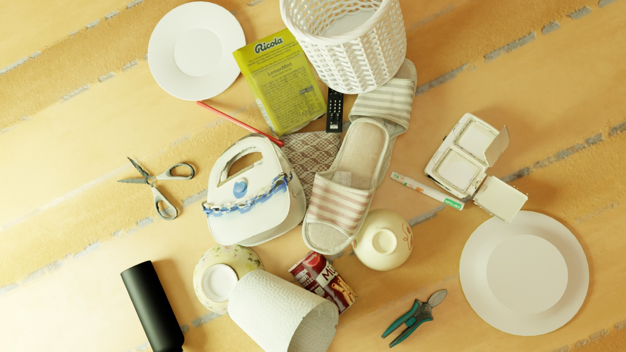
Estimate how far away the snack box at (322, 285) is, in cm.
83.2
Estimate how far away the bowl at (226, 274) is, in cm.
85.7
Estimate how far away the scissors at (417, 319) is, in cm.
83.4
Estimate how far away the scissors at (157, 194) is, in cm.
91.3
